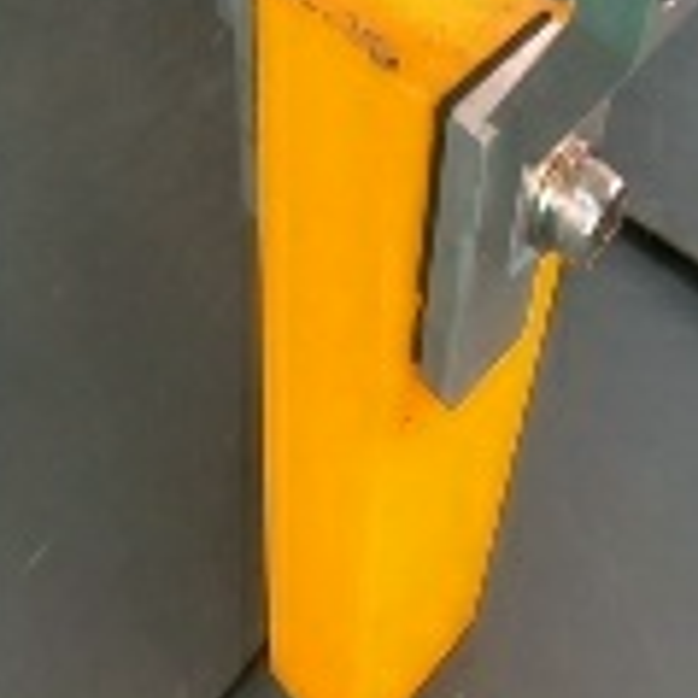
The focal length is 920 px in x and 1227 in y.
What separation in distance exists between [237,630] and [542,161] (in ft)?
0.449

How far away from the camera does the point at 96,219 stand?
0.210 meters

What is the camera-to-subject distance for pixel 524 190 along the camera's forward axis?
0.123 metres

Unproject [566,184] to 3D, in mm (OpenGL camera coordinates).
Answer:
(28, 16, -121)

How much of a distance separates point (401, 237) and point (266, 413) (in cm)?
6.1

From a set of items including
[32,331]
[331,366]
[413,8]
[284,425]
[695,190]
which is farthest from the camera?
[695,190]

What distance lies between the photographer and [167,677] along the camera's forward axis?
0.213 meters

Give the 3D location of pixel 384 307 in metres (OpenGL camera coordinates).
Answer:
(0.005, 0.004, -0.140)

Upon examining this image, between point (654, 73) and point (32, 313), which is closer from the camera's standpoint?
point (32, 313)

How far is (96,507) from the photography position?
0.206 m

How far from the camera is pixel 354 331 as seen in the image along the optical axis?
0.148 metres

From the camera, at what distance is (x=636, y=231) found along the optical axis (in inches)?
12.99

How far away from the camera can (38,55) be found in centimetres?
20.4

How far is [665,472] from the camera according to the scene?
0.276 metres

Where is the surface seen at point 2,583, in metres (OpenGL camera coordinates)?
(-0.074, -0.038, -0.192)

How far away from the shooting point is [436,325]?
0.136 meters

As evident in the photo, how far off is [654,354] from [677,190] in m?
0.045

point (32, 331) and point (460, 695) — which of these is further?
point (460, 695)

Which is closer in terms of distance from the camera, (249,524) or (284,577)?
(284,577)

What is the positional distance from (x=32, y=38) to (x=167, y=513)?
8.6 cm

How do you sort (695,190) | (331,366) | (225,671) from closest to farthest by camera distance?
(331,366), (225,671), (695,190)

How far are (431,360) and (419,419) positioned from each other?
0.025m

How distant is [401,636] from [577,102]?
4.62 inches
